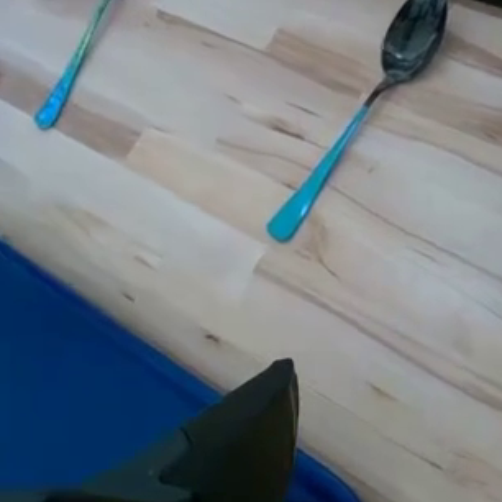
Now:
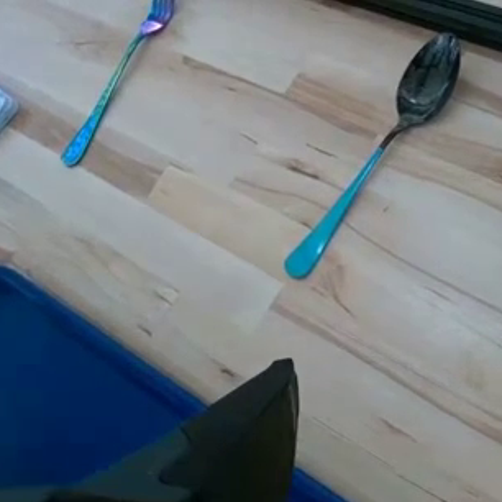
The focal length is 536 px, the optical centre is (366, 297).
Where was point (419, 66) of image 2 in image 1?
[405, 18]
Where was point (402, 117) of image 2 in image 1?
[388, 73]
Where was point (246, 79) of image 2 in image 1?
[225, 35]
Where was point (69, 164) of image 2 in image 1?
[43, 127]
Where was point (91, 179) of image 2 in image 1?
[66, 142]
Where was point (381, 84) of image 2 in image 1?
[366, 38]
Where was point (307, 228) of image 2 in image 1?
[291, 190]
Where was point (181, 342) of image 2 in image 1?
[164, 307]
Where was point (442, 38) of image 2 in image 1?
out of view
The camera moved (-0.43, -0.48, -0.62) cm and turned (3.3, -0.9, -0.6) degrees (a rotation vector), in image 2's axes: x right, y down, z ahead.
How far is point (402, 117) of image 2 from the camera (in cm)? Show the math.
Match in image 1: (388, 73)
Lens distortion: small
Without the rotation = (388, 73) rotated by (-3.3, 0.9, 0.6) degrees = (398, 109)
Parallax in y = 109 − 117 = -8 px, too small to triangulate
Depth by eye ≈ 39.0 cm
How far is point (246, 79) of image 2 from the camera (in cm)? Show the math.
Match in image 1: (225, 35)
Lens distortion: small
Without the rotation = (225, 35) rotated by (-3.3, 0.9, 0.6) degrees = (240, 72)
Parallax in y = 72 − 79 = -7 px, too small to triangulate
Depth by eye ≈ 44.9 cm
